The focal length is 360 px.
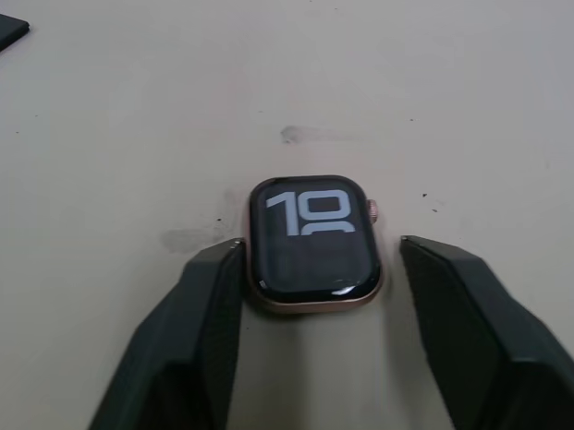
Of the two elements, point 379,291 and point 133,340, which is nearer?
point 133,340

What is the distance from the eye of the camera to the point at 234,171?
0.397 feet

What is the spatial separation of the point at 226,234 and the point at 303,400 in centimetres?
4.9

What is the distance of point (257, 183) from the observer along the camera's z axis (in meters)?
0.12

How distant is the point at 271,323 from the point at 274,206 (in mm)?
31

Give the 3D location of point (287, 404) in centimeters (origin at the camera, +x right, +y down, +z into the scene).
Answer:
(0.0, 4.4, 8.4)

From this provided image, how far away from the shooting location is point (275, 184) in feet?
0.35

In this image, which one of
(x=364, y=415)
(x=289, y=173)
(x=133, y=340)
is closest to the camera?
(x=133, y=340)

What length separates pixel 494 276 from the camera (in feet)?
0.23

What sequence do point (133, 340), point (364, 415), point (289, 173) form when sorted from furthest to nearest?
1. point (289, 173)
2. point (364, 415)
3. point (133, 340)

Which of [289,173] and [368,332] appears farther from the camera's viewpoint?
[289,173]

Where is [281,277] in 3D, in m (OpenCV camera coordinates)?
(-0.001, 0.015, 0.090)

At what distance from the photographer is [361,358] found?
89 millimetres

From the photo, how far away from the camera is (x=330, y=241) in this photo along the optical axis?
0.10 meters

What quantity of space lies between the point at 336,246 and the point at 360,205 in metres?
0.01

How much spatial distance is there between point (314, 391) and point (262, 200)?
51mm

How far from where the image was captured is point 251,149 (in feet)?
0.41

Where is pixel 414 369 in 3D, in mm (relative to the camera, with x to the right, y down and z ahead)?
(31, 37, 88)

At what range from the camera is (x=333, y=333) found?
0.09m

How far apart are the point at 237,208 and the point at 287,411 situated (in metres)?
0.06

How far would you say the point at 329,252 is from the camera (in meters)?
0.09

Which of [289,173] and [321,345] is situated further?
[289,173]

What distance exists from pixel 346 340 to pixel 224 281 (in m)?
0.04
